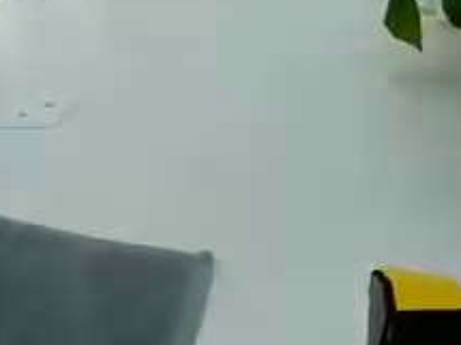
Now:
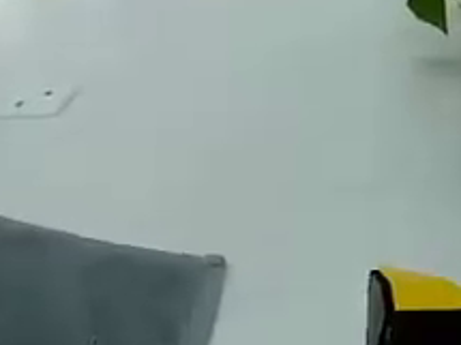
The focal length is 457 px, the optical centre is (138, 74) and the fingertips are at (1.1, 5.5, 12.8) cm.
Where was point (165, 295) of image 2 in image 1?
[159, 289]
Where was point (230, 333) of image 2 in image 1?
[218, 323]
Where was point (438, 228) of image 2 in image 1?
[407, 230]
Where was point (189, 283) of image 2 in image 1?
[181, 278]
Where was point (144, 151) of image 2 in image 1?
[139, 158]
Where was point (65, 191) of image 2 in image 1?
[66, 195]
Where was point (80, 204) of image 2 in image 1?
[82, 206]
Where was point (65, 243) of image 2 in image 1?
[68, 242]
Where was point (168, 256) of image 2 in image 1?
[163, 252]
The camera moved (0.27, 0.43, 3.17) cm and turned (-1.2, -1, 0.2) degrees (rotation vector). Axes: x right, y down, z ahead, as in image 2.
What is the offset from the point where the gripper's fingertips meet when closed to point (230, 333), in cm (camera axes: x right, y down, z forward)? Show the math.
Match in image 1: (218, 323)
Lens distortion: too large to triangulate
Depth ≈ 20.0 cm
Right of the camera ≈ 4.6 cm
Down from the camera ≈ 13.1 cm
Offset = (right, down, depth) - fingertips = (4.6, 13.1, 20.0) - (1.1, 5.5, 12.8) = (3.5, 7.6, 7.2) cm
Would closing now pinch that exact spot? no
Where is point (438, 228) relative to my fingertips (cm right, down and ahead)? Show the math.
Match in image 1: (407, 230)
Lens distortion: too large to triangulate
Depth ≈ 21.0 cm
Right of the camera ≈ 17.2 cm
Down from the camera ≈ 8.9 cm
Offset = (right, down, depth) - fingertips = (17.2, 8.9, 21.0) - (1.1, 5.5, 12.8) = (16.1, 3.4, 8.2) cm
Would closing now pinch that exact spot? no
